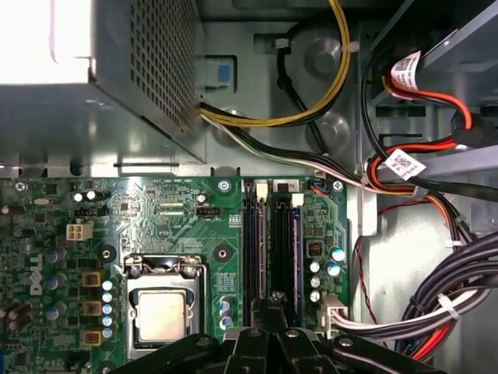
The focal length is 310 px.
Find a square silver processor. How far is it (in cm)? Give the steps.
Pixel: (161, 308)
Edge pixels: (161, 290), (161, 341)
Size in the image = 341 − 290 = 51 px
True size ≈ 3.2 cm
Distance = focal length × true size ÷ size in the image = 310 × 3.2 ÷ 51 = 19.5 cm
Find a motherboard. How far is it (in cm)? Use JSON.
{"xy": [120, 266], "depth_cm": 19.7}
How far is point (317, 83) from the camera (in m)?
0.21
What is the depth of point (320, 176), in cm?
19.7
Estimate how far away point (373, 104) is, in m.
0.20
